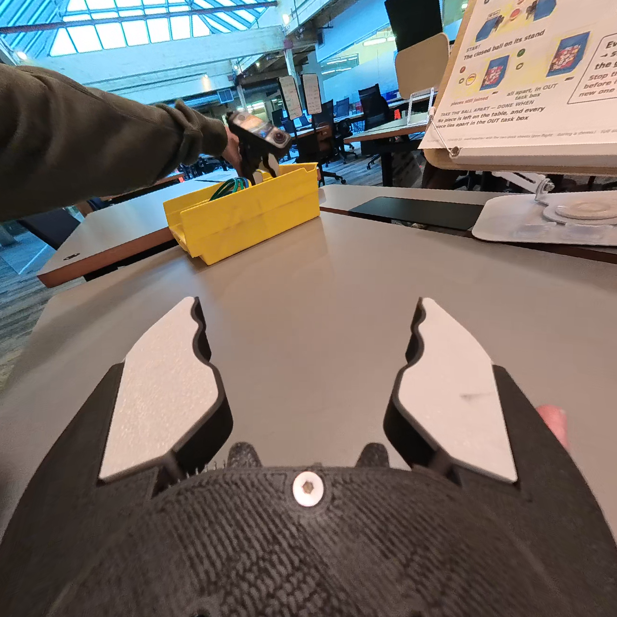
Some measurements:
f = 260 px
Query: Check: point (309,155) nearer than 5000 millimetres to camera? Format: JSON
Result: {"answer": true}
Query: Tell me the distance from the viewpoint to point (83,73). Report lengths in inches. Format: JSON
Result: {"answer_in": 179.7}
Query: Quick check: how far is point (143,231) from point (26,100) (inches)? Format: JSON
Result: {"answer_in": 15.7}
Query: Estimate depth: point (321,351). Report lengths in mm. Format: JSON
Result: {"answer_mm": 242}
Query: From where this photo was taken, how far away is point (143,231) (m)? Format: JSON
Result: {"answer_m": 0.648}
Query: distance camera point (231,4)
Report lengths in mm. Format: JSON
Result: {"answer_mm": 4761}
